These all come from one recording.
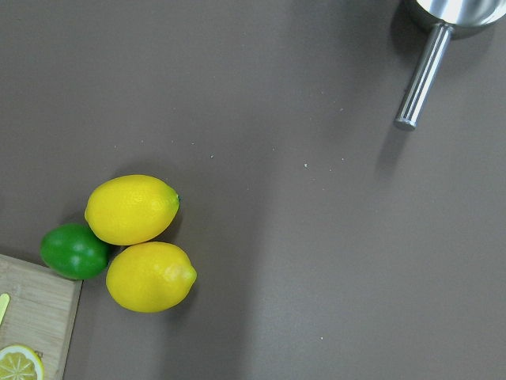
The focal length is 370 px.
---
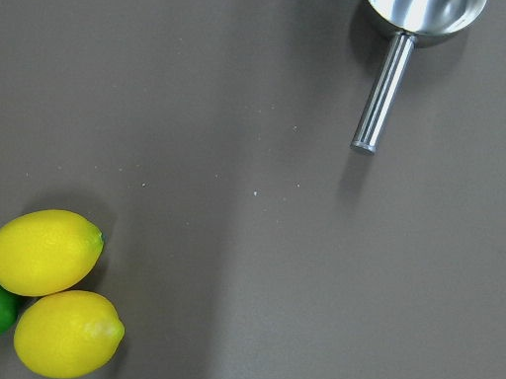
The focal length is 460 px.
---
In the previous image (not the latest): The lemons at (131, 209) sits 334 mm from the camera.
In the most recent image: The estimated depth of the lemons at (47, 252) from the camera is 343 mm.
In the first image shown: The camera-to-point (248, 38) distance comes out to 377 mm.
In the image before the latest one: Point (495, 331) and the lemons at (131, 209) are 364 mm apart.
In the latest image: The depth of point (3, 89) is 404 mm.
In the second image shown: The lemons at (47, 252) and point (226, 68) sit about 209 mm from each other.
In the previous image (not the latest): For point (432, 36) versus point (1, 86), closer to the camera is point (432, 36).
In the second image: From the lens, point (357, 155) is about 385 mm away.
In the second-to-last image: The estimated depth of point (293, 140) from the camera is 372 mm.
